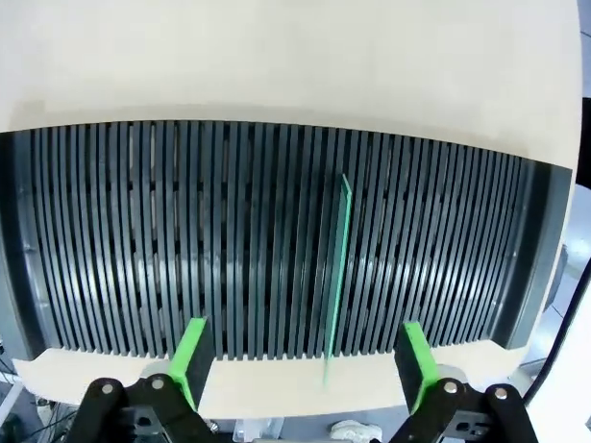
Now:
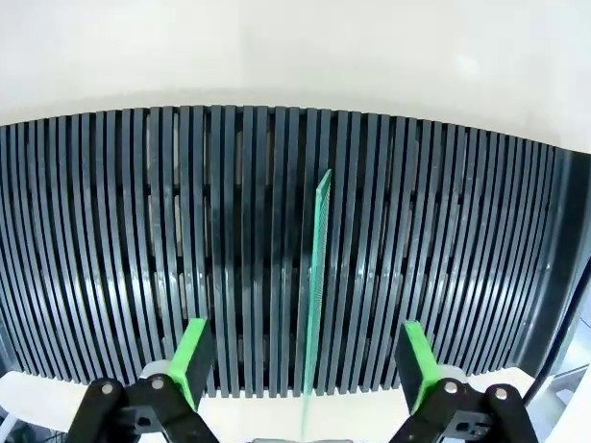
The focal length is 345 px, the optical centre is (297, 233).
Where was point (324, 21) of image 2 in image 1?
[340, 54]
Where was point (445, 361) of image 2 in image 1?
[429, 331]
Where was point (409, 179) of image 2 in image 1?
[403, 182]
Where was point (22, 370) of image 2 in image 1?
[61, 346]
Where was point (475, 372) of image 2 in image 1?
[454, 342]
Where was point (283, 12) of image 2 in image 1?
[308, 45]
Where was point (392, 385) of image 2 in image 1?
[385, 350]
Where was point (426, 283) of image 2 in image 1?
[413, 264]
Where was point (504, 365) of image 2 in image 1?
[479, 337]
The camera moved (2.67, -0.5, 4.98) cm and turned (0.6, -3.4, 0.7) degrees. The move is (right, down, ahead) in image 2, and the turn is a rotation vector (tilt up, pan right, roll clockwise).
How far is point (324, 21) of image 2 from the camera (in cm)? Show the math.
In image 1: (340, 54)
Lens distortion: too large to triangulate
Depth by eye ≈ 17.0 cm
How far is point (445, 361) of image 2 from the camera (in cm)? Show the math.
In image 1: (429, 331)
Lens distortion: too large to triangulate
Depth by eye ≈ 22.0 cm
